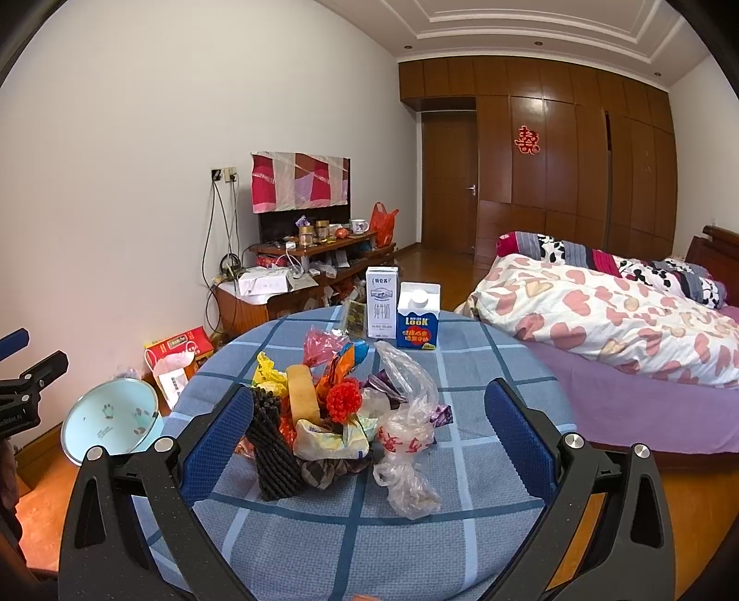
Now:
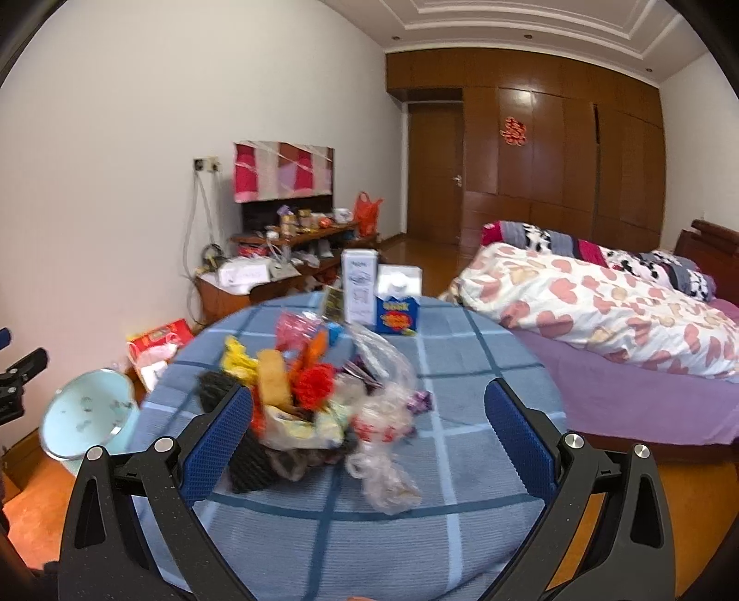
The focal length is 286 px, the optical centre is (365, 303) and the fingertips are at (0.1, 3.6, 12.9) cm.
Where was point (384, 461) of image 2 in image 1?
[407, 470]
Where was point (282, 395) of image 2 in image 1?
[311, 409]
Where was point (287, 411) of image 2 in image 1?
[316, 423]
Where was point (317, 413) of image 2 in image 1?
[346, 426]
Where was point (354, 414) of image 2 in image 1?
[380, 426]
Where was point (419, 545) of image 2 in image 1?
[438, 548]
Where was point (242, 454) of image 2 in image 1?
[273, 463]
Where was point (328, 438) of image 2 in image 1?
[357, 449]
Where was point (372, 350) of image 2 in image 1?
[398, 367]
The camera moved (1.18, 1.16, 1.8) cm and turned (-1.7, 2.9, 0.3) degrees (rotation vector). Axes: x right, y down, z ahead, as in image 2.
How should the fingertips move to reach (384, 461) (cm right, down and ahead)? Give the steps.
In image 1: (407, 470)
Lens distortion: too large to triangulate
Depth ≈ 21.4 cm
Right of the camera ≈ 1.6 cm
Down from the camera ≈ 13.2 cm
Offset = (right, down, depth) - fingertips = (1.6, 13.2, 21.4) - (0.1, 3.6, 12.9) = (1.5, 9.6, 8.5) cm
Between the fingers? no
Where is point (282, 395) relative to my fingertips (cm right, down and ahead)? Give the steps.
In image 1: (311, 409)
Lens distortion: too large to triangulate
Depth ≈ 26.3 cm
Right of the camera ≈ -8.2 cm
Down from the camera ≈ 9.1 cm
Offset = (right, down, depth) - fingertips = (-8.2, 9.1, 26.3) - (0.1, 3.6, 12.9) = (-8.3, 5.5, 13.4) cm
Between the fingers? no
